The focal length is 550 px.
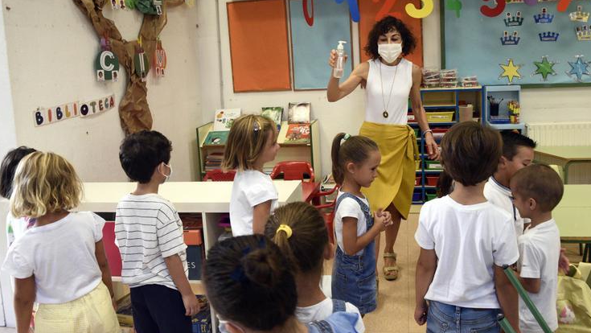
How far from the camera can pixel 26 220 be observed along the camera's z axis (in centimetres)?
223

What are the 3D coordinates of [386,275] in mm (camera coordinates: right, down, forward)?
(628, 745, 3780)

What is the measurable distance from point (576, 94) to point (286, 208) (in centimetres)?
459

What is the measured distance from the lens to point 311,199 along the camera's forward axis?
442 cm

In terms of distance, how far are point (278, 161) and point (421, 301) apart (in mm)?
3649

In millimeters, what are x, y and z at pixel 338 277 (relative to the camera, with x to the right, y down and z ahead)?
(195, 496, 2490)

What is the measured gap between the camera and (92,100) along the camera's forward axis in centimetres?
383

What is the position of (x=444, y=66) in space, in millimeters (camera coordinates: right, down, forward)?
(1464, -984, 5255)

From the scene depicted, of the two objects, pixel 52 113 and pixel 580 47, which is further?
pixel 580 47

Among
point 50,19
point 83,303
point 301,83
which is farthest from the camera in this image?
point 301,83

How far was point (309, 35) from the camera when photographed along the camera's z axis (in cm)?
545

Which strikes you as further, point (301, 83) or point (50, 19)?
point (301, 83)

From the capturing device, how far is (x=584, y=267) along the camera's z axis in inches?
89.0

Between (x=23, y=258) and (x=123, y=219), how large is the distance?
1.13 ft

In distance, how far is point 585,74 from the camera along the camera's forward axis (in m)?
5.02

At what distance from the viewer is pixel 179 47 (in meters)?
5.30

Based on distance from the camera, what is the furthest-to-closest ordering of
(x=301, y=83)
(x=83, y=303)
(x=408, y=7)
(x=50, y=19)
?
(x=301, y=83)
(x=408, y=7)
(x=50, y=19)
(x=83, y=303)

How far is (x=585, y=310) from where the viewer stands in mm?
2068

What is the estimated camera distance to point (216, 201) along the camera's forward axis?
274 cm

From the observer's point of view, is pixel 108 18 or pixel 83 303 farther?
pixel 108 18

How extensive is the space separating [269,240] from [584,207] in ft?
8.88

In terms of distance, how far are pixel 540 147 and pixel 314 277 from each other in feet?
13.9

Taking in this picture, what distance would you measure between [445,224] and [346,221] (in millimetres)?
550
